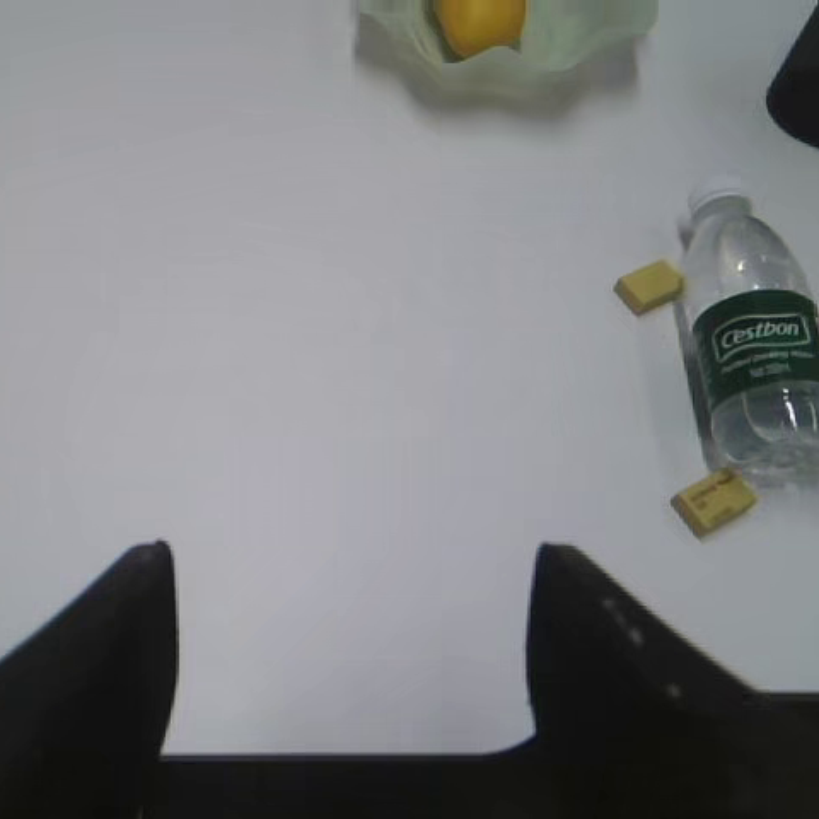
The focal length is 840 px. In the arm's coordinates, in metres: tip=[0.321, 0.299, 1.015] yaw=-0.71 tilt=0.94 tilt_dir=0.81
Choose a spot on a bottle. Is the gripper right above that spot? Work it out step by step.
Bottle: pixel (761, 355)
Where the gripper would land: (293, 805)
Gap right in the picture: about 0.210 m
Gap up in the picture: about 0.186 m
Picture right, in the arm's axes = (cos(yaw), sin(yaw)) = (cos(-0.71), sin(-0.71)) = (0.758, -0.652)
Picture up, in the arm's axes = (-sin(yaw), cos(yaw)) = (0.652, 0.758)
Move = gap right * picture right + gap up * picture up = 0.210 * (0.758, -0.652) + 0.186 * (0.652, 0.758) = (0.280, 0.004) m
Goal = tip + move = (0.321, 0.299) + (0.280, 0.004) = (0.601, 0.303) m
Distance to move = sqrt(0.280^2 + 0.004^2) = 0.280 m
Lined up (within 0.02 m)? 0.280 >= 0.02, so no
